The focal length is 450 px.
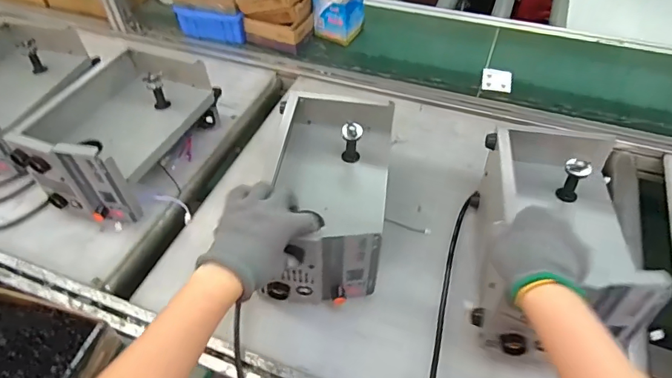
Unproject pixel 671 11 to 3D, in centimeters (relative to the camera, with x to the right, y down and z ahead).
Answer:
(85.2, -45.1, 115.3)

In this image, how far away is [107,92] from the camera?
0.826m

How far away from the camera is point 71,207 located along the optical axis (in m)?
0.745

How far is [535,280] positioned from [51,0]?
4.641 ft

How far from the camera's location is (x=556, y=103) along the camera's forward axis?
37.42 inches

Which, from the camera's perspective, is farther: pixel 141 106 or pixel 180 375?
pixel 141 106

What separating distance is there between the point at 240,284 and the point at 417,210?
0.388m

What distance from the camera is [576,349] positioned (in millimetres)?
352

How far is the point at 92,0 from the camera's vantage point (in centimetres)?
118.3

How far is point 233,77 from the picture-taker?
103.7 cm

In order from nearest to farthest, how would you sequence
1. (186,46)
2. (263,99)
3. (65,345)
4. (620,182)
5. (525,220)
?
(525,220) < (65,345) < (620,182) < (263,99) < (186,46)

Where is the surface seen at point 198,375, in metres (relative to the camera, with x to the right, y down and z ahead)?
(-0.171, 0.232, 0.566)

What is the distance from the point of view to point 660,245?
0.706 meters

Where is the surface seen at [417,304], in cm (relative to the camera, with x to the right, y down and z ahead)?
(11.5, 16.2, 64.0)

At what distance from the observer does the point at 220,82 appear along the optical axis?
101.6cm

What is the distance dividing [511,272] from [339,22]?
0.756 m

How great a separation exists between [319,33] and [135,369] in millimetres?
882

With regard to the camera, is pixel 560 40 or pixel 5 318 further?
pixel 560 40

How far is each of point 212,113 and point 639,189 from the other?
0.785m

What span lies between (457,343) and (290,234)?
290 mm

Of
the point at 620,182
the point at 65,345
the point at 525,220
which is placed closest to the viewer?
the point at 525,220

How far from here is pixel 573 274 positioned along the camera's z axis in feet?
1.423

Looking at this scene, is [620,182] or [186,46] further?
[186,46]
